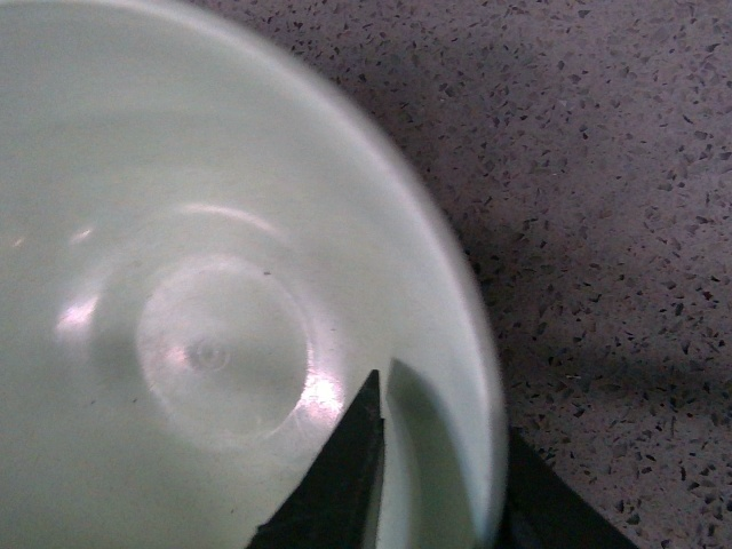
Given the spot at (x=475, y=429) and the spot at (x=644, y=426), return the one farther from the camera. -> The spot at (x=644, y=426).
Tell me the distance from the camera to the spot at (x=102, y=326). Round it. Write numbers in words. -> Twelve centimetres.
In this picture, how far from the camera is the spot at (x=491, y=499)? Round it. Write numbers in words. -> Seven centimetres.
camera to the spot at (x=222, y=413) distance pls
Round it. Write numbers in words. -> Twelve centimetres.
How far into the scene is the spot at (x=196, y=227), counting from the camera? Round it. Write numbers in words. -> Twelve centimetres.
